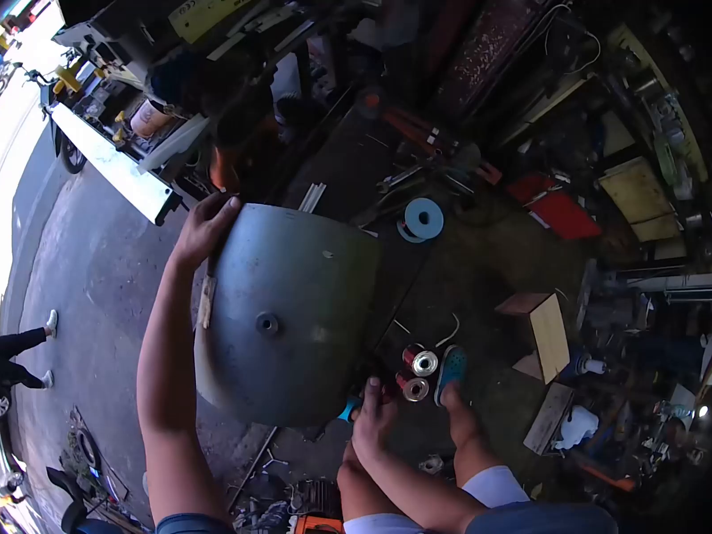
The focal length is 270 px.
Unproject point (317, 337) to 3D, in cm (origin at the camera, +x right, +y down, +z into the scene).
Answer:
(-5.1, 9.5, 35.7)

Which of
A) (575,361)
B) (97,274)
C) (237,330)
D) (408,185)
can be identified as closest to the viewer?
(237,330)

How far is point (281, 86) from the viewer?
1.11 meters

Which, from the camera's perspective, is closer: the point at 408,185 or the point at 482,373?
the point at 408,185

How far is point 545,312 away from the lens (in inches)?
34.28

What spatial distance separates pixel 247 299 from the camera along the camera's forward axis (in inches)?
13.44

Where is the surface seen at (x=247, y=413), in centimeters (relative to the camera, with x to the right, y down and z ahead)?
(-15.2, 20.9, 32.7)

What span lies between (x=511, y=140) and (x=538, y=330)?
0.75 m

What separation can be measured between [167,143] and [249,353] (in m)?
0.37

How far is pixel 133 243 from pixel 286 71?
1055 mm

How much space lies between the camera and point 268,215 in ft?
1.15

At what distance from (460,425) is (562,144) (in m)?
1.05

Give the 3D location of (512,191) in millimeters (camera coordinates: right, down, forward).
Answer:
(716, -340, 1062)

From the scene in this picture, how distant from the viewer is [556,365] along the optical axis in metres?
0.86

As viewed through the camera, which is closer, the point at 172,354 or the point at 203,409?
the point at 172,354

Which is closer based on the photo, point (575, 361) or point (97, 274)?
point (97, 274)

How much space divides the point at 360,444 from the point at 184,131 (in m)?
0.59

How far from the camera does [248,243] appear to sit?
348 mm

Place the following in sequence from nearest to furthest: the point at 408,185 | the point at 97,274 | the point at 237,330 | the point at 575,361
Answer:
the point at 237,330
the point at 408,185
the point at 97,274
the point at 575,361

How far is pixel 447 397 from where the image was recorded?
968mm

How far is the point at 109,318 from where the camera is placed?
93.2cm

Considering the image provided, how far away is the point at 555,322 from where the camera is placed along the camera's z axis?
2.846 ft

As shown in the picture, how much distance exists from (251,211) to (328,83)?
87.2 centimetres
